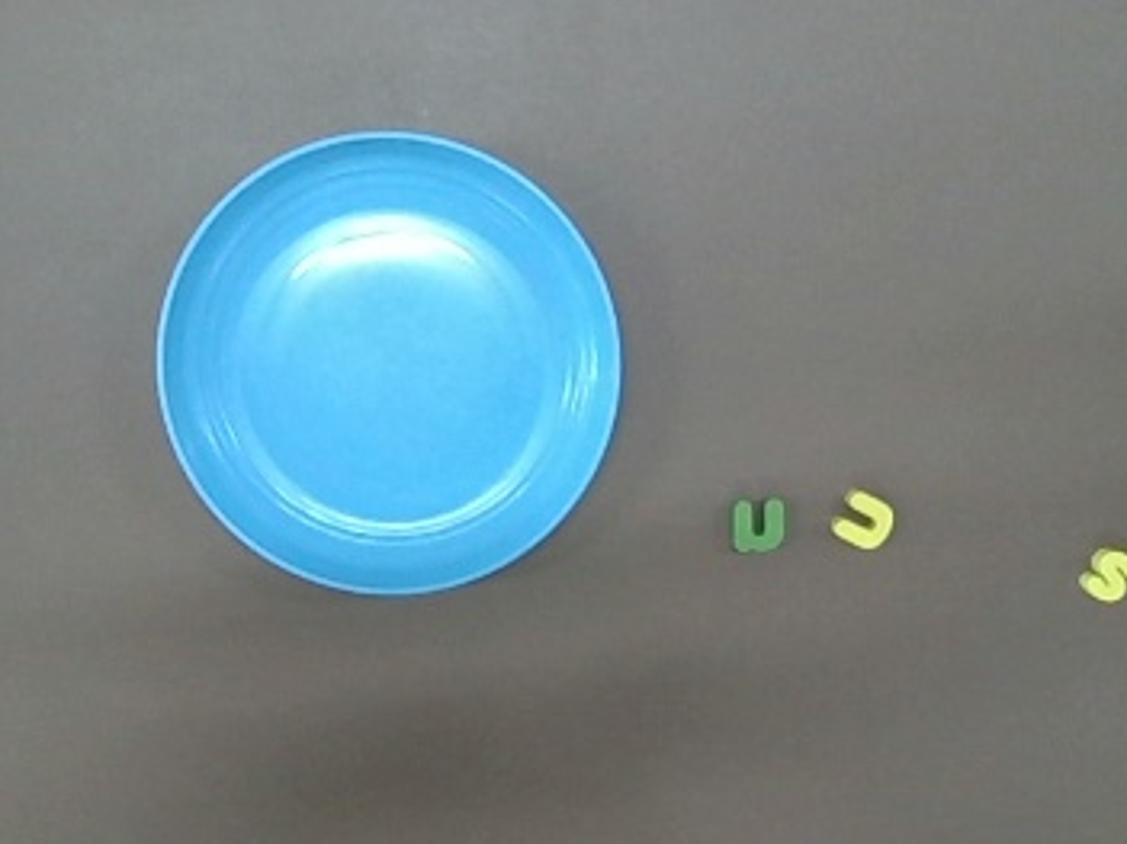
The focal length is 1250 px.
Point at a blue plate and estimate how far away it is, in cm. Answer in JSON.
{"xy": [393, 364], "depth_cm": 55.0}
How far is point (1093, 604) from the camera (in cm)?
58.6
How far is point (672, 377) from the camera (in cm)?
56.0
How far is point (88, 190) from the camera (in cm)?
53.6
